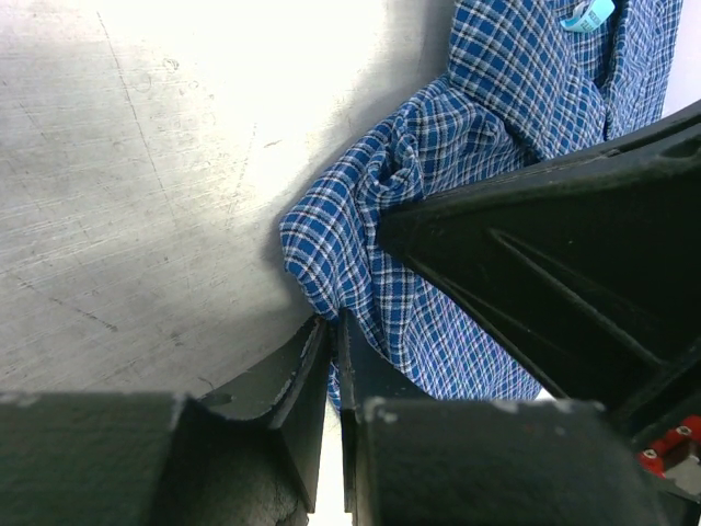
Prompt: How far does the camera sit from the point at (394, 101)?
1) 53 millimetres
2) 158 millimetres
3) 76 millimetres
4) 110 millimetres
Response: 2) 158 millimetres

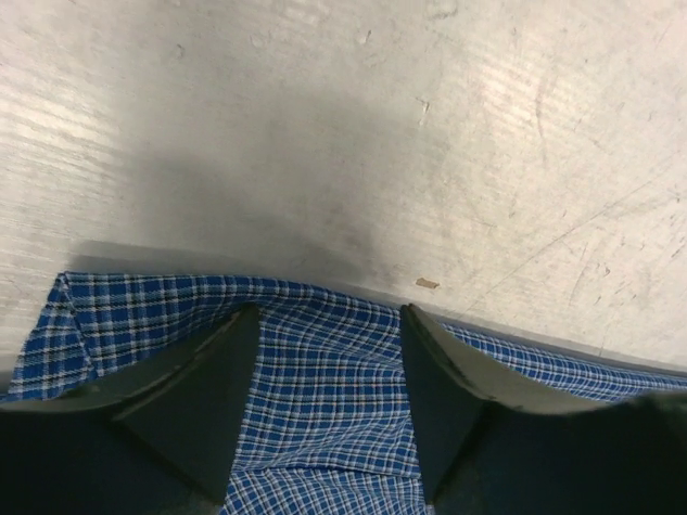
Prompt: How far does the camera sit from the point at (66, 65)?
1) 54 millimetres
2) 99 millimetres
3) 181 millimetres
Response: 2) 99 millimetres

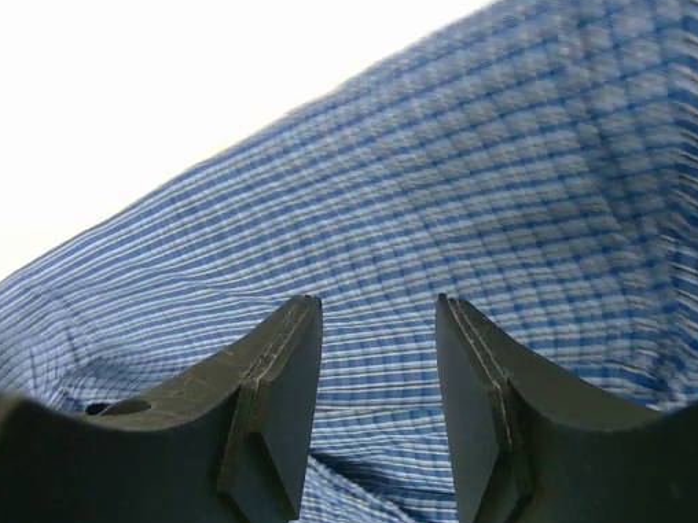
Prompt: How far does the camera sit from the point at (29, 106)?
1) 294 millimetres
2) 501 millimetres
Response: 1) 294 millimetres

